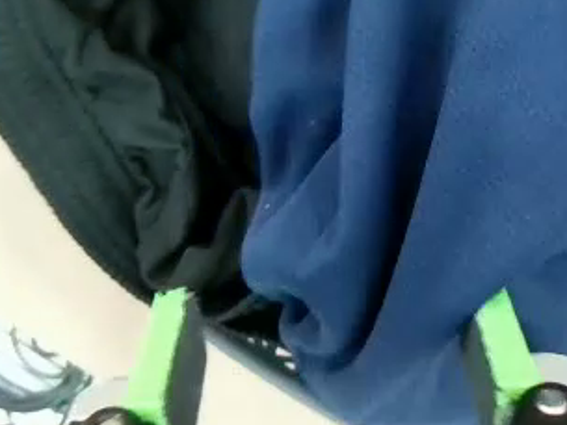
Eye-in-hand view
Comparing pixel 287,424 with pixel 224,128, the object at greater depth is pixel 287,424.
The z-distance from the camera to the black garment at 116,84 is 222 mm.
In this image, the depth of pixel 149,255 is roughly 260 mm.
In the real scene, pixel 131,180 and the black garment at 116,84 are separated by 45 mm, point to point.
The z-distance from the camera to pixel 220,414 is 471 mm.
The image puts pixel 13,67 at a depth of 212 mm.
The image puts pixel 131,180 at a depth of 255 mm.
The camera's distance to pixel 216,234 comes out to 246 mm.
